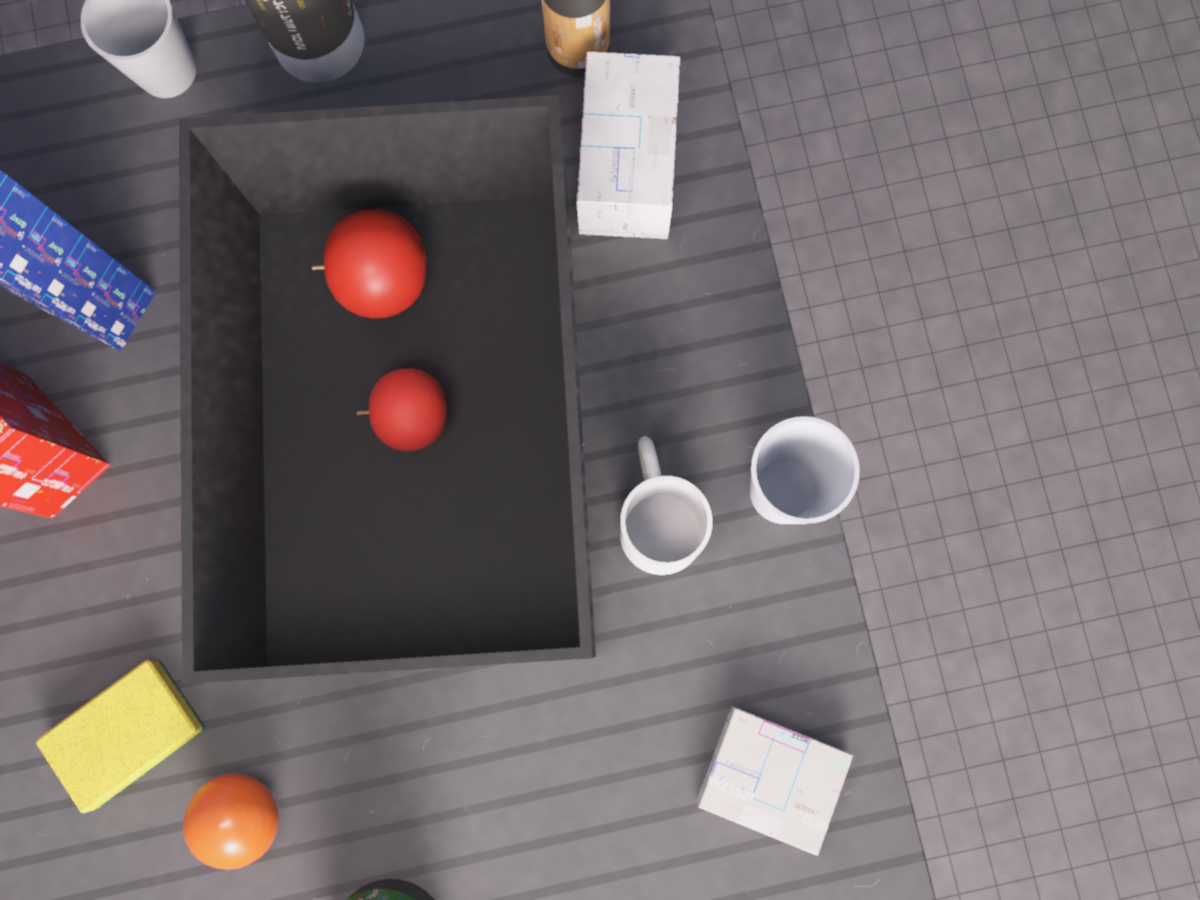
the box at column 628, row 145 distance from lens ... 93 centimetres
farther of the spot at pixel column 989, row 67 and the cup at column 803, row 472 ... The spot at pixel column 989, row 67
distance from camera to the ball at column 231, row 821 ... 86 centimetres
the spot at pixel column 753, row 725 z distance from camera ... 90 centimetres
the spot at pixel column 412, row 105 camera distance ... 83 centimetres
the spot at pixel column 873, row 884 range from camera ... 91 centimetres
